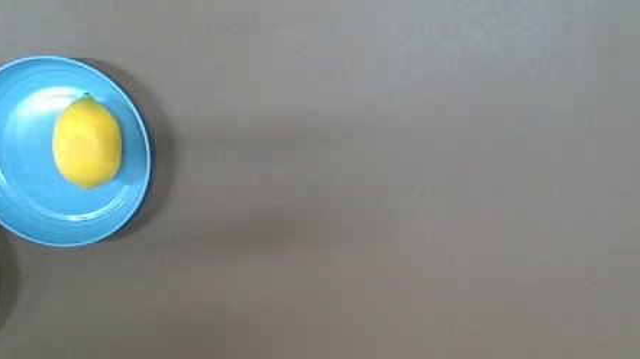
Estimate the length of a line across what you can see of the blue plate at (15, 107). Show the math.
Physical size ≈ 19.7 cm
Edges: (55, 57), (55, 245)
Size in the image = 245 − 57 = 188 px
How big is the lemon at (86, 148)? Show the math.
Physical size ≈ 9.0 cm
Edges: (86, 94), (86, 187)
Size in the image = 187 − 94 = 93 px
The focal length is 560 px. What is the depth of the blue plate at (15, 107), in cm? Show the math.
Depth = focal length × physical size / size in the image = 560 × 19.7 / 188 = 58.7 cm
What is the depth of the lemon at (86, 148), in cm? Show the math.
Depth = focal length × physical size / size in the image = 560 × 9.0 / 93 = 54.2 cm
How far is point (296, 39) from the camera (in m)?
0.57
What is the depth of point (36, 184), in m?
0.59
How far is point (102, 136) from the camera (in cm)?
52.8
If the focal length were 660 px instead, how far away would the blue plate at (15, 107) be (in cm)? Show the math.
Depth = focal length × physical size / size in the image = 660 × 19.7 / 188 = 69.2 cm
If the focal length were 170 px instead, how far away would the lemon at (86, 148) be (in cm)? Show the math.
Depth = focal length × physical size / size in the image = 170 × 9.0 / 93 = 16.5 cm
